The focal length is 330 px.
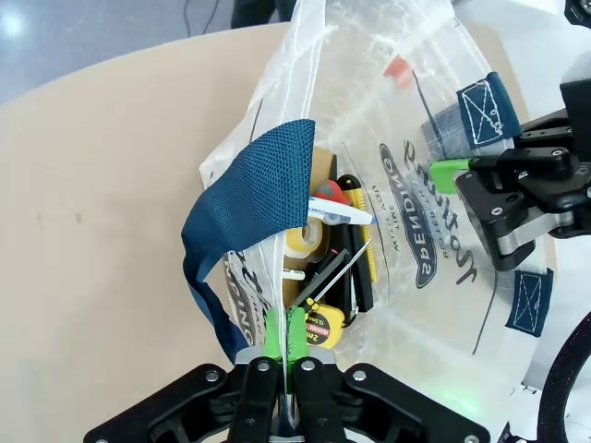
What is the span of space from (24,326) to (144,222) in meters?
0.23

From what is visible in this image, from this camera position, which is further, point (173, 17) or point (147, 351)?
point (173, 17)

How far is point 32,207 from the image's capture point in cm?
32.9

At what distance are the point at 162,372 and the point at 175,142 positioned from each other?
29.3cm

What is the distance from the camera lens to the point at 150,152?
0.38 metres

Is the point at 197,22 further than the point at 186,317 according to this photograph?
Yes

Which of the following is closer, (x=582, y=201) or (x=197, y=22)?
(x=582, y=201)

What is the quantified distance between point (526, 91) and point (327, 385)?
908 millimetres

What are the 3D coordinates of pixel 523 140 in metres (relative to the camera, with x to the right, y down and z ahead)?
(0.139, -0.062, 0.172)

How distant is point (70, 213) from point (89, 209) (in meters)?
0.03

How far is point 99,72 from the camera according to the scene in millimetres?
350

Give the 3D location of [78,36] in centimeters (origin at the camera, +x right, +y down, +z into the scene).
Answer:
(-102.9, -93.7, 108.2)

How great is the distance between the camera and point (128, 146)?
368 mm

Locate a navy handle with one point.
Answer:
(254,198)

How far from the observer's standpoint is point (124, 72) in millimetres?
361

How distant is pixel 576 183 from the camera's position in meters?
0.12

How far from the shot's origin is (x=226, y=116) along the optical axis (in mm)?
403

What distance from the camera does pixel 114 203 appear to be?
0.36 meters
